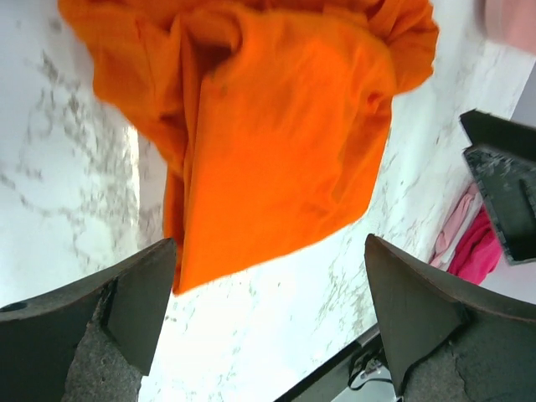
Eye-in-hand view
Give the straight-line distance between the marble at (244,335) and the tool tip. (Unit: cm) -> 23.6 cm
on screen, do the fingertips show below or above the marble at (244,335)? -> above
